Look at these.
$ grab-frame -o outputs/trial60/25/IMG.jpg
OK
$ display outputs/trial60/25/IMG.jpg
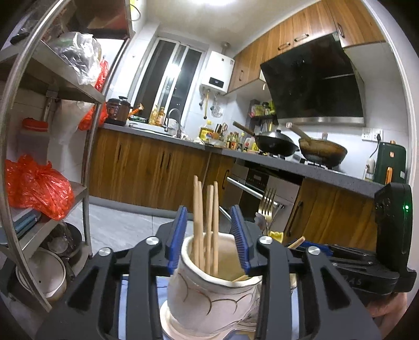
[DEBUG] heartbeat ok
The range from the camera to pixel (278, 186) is 0.678 m.
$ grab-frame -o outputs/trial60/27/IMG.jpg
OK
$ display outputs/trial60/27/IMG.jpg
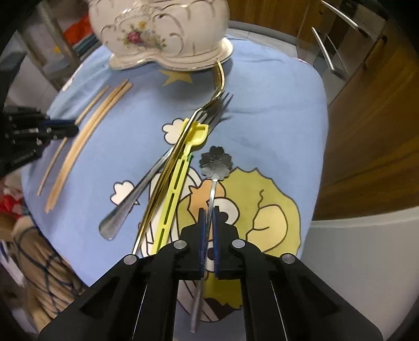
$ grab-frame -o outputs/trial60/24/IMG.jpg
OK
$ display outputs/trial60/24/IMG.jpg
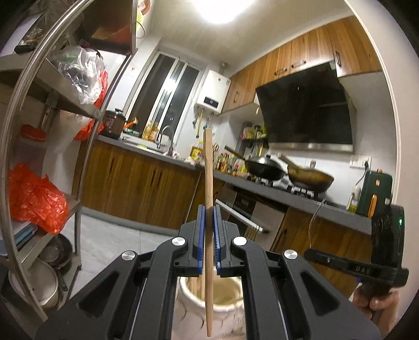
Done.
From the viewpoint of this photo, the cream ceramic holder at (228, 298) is 0.159 m away.
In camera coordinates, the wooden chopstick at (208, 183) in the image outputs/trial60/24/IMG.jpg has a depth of 0.134 m.
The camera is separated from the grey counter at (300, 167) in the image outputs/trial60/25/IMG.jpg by 0.549 m.
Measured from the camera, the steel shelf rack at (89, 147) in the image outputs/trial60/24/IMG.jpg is 0.588 m away.
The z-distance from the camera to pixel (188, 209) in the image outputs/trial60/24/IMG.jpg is 1.592 m.
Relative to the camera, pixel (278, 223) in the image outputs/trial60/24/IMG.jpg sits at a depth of 0.628 m.
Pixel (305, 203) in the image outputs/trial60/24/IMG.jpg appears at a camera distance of 0.507 m.
